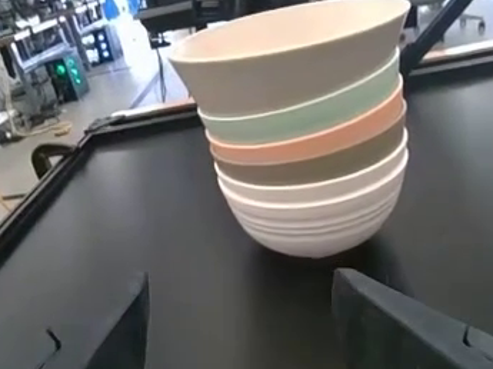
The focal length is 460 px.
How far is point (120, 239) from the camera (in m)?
0.507
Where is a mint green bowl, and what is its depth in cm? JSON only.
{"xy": [306, 117], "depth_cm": 29.7}
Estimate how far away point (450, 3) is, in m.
0.653
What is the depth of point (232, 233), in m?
0.462
